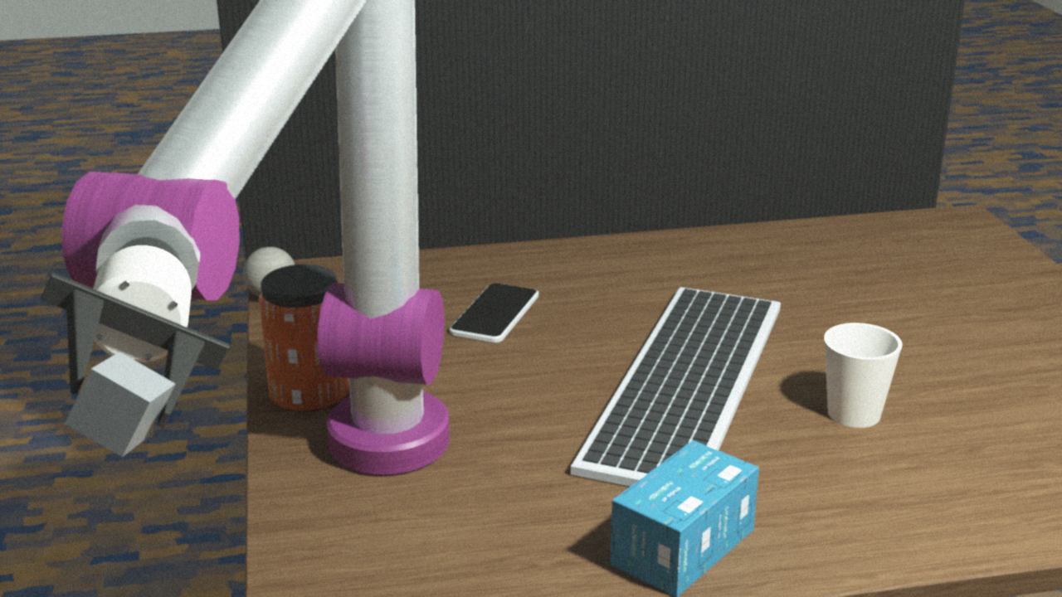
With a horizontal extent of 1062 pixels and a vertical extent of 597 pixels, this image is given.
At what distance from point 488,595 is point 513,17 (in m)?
0.961

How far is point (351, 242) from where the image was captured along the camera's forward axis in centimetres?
126.7

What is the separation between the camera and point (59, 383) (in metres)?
2.987

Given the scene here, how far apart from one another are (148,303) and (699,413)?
68.9cm

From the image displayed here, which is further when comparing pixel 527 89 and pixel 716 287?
pixel 527 89

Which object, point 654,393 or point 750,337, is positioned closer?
point 654,393

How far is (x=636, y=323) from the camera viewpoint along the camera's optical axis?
1628 mm

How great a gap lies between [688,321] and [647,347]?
0.267 feet

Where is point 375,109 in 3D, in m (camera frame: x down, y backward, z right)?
(-0.174, -1.213, -0.143)

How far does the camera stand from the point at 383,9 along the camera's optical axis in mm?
1184

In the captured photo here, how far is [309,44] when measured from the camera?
1.101 metres

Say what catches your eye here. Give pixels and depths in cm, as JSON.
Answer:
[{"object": "cup", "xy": [859, 376], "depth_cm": 137.3}, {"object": "keyboard", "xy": [679, 385], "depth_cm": 146.1}]

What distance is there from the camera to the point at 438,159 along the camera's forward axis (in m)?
1.936

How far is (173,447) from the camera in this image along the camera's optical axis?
2.747 metres

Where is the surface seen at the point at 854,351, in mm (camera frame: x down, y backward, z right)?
(58, -1438, 353)

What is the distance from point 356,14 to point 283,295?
0.349 m

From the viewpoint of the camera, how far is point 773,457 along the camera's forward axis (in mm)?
1360

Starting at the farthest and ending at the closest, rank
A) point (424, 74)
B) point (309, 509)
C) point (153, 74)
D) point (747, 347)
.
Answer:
point (153, 74) > point (424, 74) > point (747, 347) > point (309, 509)
